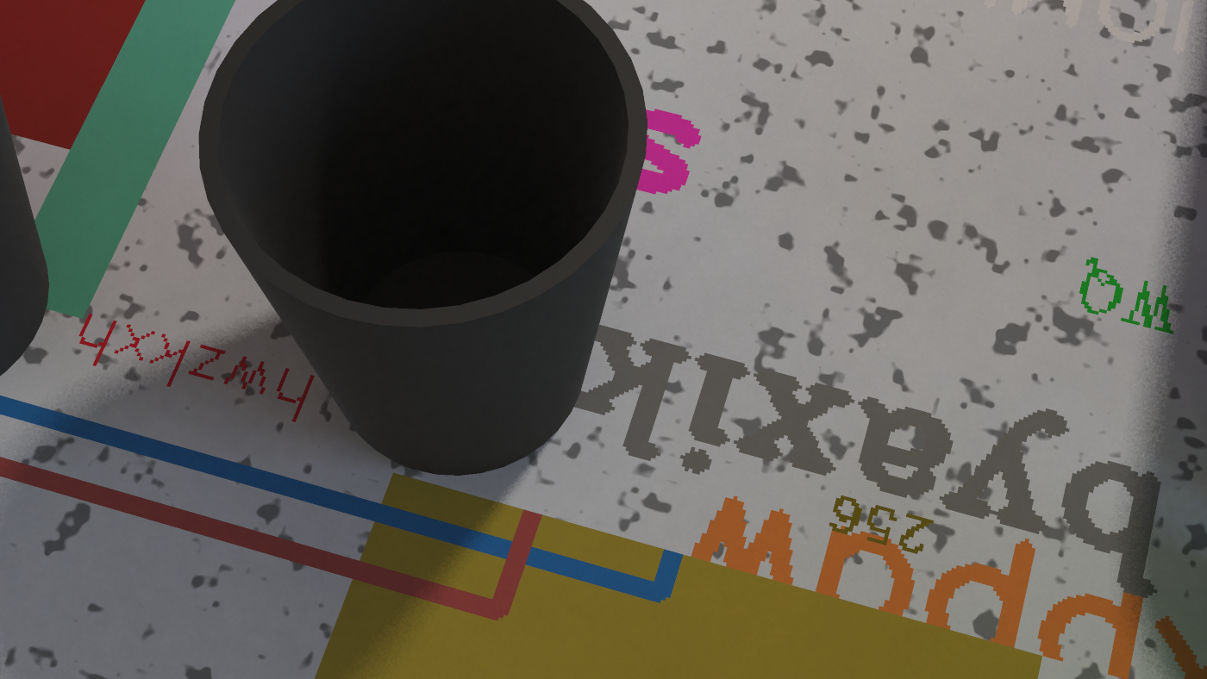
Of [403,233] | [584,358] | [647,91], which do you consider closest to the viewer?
[584,358]

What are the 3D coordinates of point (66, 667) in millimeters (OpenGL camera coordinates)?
(-97, -59, -353)

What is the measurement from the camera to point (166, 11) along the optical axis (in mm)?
419

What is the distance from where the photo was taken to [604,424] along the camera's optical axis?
1.229 ft

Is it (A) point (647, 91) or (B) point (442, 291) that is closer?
(B) point (442, 291)

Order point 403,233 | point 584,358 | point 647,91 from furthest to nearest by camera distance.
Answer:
1. point 647,91
2. point 403,233
3. point 584,358

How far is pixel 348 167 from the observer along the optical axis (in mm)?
355

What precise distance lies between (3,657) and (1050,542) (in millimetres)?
192

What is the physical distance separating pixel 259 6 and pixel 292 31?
0.333ft

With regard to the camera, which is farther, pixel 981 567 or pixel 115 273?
pixel 115 273

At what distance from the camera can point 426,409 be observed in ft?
1.087

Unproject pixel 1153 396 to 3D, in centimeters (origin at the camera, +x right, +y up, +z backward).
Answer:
(10.6, -1.1, -37.7)

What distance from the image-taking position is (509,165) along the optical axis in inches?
14.25

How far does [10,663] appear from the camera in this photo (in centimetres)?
35.3

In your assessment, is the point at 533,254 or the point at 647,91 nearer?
the point at 533,254

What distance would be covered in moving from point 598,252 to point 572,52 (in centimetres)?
4.4

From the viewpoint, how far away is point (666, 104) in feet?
1.337

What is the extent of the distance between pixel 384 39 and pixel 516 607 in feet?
0.344

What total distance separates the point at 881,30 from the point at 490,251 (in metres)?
0.099

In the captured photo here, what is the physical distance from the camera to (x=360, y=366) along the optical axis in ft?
1.036

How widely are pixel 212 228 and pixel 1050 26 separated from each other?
0.180m

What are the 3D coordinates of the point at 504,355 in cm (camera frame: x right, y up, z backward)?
(-1.6, -0.3, -31.2)

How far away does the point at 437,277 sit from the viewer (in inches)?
15.14
